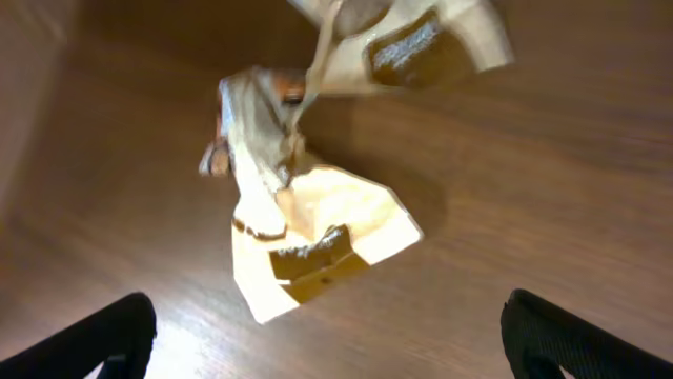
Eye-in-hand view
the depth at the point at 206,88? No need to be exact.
about 0.33 m
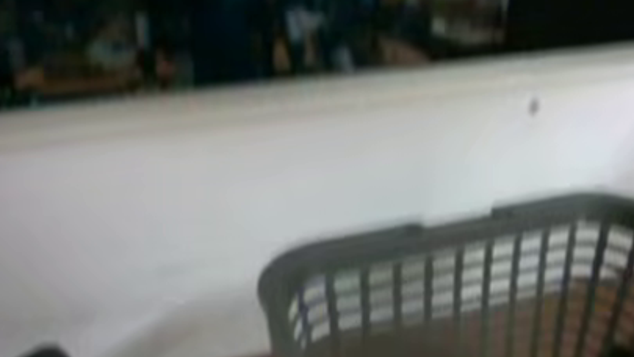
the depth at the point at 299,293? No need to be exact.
about 0.46 m
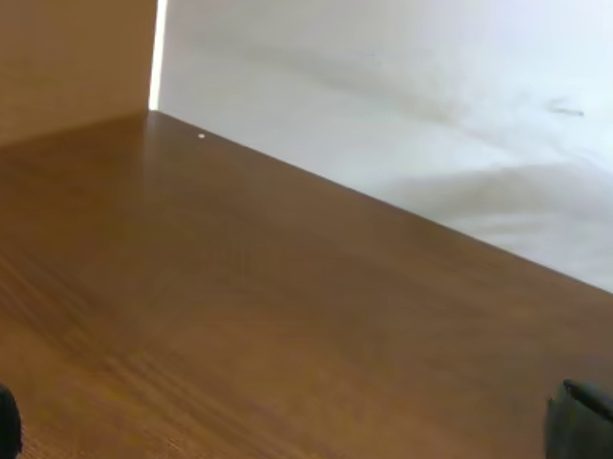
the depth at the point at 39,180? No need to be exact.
about 0.52 m
